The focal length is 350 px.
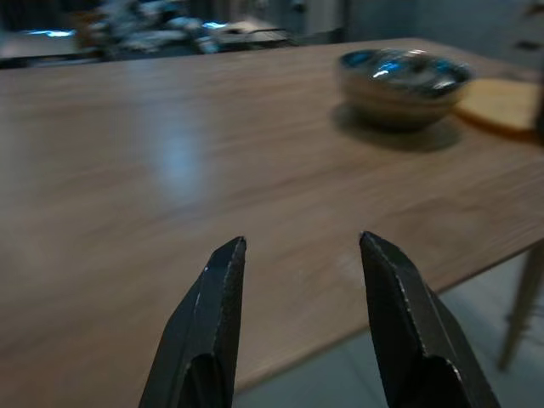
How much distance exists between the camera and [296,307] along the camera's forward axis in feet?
0.623

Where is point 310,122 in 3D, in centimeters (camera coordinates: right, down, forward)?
(4.0, -9.2, 39.4)

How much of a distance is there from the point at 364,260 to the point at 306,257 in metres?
0.118

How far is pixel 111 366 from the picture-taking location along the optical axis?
15.8 centimetres

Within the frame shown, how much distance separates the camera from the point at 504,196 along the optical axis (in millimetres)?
282

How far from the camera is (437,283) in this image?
0.207 m

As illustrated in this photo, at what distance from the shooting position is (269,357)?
166 millimetres

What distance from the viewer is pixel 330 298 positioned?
7.70 inches

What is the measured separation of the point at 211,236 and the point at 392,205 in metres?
0.140

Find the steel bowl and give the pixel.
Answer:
(402,82)

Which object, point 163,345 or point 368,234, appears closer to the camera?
point 163,345

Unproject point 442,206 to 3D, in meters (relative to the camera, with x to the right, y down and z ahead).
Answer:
(0.130, 0.002, 0.269)

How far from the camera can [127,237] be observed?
0.754 feet

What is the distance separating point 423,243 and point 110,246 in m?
0.207

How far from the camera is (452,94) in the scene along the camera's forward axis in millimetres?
363

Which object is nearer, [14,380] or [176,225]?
[14,380]

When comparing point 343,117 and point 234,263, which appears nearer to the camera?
point 234,263

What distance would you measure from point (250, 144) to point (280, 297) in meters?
0.193
